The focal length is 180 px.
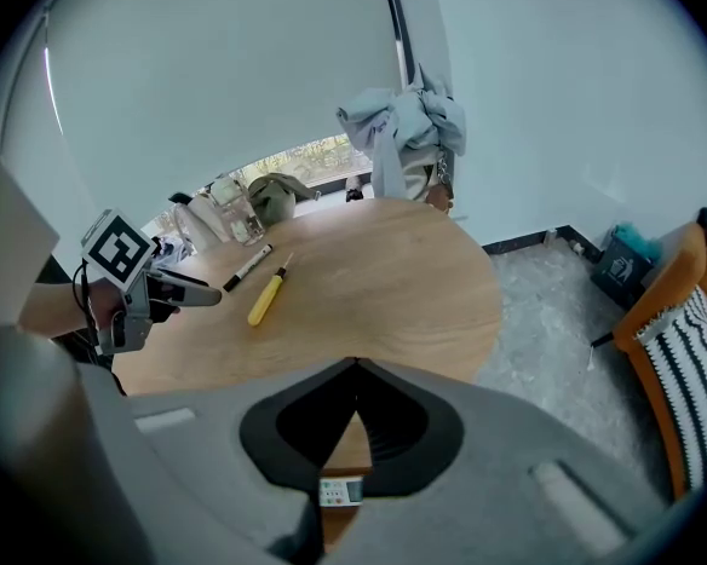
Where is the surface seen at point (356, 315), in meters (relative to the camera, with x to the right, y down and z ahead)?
(0.004, 0.044, 0.244)

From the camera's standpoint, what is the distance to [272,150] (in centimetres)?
58.6

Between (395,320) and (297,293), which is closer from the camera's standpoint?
(395,320)

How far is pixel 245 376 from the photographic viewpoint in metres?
0.21

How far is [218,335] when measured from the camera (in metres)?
0.27

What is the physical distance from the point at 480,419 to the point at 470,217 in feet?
2.56

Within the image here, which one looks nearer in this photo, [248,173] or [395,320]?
[395,320]

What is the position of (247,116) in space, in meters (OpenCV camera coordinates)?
(-0.401, -0.603, 0.470)

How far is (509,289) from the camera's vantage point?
0.66 m

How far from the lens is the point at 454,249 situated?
0.28m

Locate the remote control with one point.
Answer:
(338, 491)

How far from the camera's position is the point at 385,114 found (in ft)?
1.28

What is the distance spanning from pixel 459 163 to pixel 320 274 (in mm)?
565

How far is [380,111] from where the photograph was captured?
39.4 cm

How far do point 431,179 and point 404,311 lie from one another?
1.554ft

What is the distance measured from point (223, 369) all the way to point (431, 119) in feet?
2.20

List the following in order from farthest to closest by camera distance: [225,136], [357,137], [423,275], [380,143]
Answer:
[225,136], [357,137], [380,143], [423,275]

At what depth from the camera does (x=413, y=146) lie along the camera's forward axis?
0.36m
